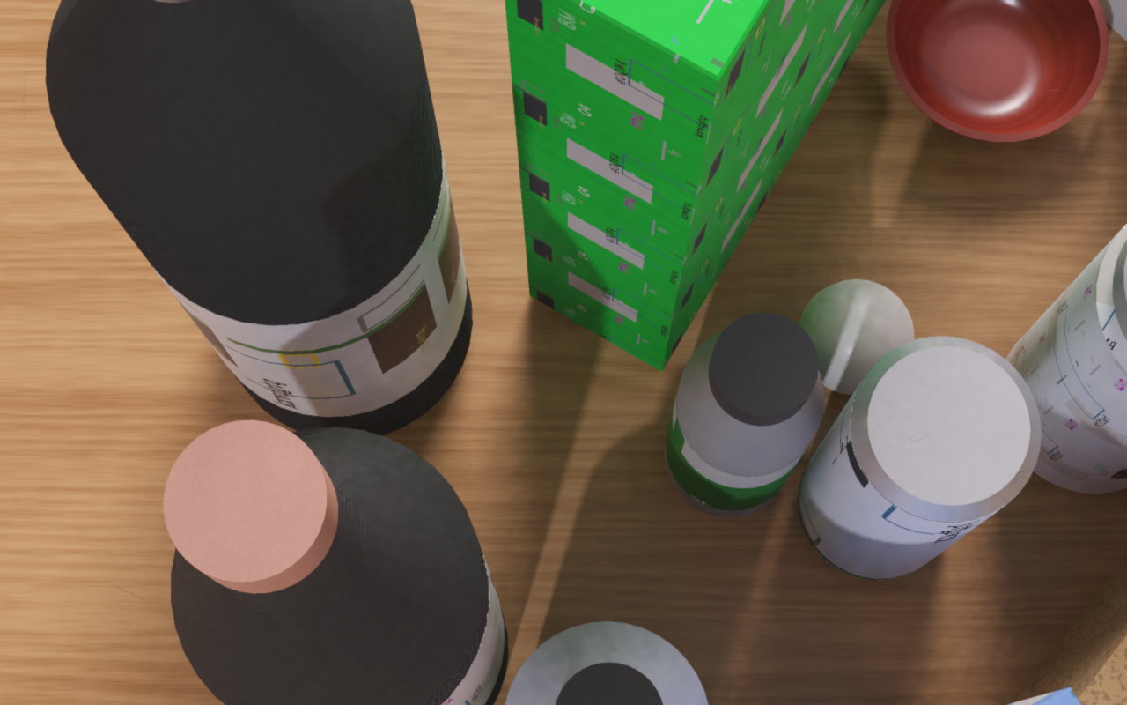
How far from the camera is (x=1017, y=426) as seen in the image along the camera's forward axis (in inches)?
20.16

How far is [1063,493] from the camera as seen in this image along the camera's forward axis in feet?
2.109

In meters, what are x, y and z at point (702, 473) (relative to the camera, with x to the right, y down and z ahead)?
(0.044, 0.038, 0.584)

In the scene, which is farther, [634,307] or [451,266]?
[634,307]

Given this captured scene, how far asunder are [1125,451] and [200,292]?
0.941 ft

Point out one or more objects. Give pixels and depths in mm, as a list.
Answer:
- bowl (998, 63): 678 mm
- bottle (328, 572): 368 mm

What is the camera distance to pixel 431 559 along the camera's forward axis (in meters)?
0.428

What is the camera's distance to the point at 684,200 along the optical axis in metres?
0.478

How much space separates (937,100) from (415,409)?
22.0 cm

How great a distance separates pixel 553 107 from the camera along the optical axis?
1.541 feet

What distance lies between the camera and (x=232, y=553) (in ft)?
1.105

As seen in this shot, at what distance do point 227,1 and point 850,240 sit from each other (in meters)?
0.338

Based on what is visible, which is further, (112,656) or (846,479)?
(112,656)

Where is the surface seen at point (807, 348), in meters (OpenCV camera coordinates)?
(0.068, -0.001, 0.519)

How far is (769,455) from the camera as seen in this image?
547 millimetres

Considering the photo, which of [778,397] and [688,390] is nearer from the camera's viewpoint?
[778,397]

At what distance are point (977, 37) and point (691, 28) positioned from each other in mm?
310

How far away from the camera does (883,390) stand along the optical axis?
0.515 m
